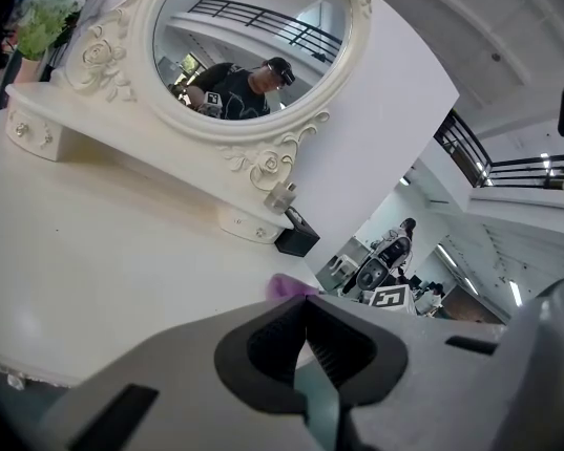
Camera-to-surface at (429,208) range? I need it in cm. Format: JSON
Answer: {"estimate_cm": 267.6}
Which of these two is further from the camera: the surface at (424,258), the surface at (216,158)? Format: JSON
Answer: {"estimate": "surface at (424,258)"}
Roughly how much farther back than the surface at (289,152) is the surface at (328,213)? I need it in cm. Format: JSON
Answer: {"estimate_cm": 26.7}
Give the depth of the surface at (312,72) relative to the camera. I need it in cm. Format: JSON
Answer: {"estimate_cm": 215.4}
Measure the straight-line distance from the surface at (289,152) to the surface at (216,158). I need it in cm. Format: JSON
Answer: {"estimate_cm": 20.2}
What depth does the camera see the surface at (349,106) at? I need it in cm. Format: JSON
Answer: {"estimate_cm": 55.4}
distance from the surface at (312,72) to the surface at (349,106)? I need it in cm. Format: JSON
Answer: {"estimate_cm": 279.0}
